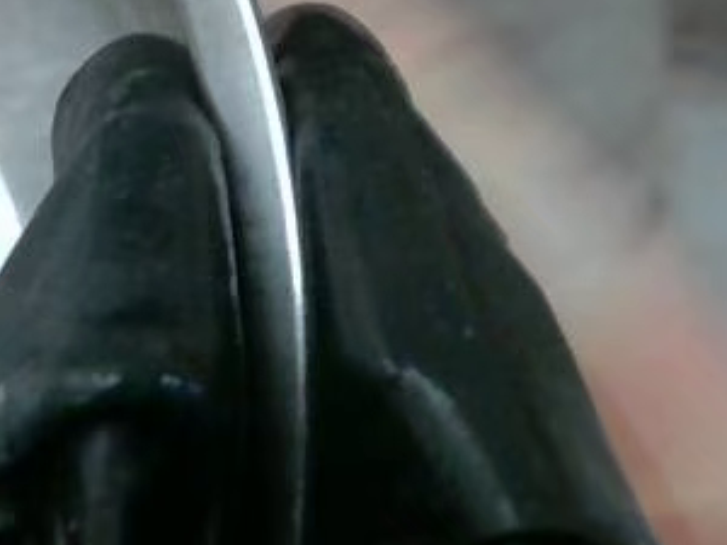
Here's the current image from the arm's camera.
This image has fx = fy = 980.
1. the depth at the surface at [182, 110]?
Approximately 7.0 cm.
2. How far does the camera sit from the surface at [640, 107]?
90.7 cm, roughly.
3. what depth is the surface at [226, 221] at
About 6.7 cm from the camera.
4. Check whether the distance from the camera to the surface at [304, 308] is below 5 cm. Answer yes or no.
no
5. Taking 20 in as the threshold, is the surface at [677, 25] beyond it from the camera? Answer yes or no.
yes
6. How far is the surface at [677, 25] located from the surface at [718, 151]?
Estimated: 11.9 cm.
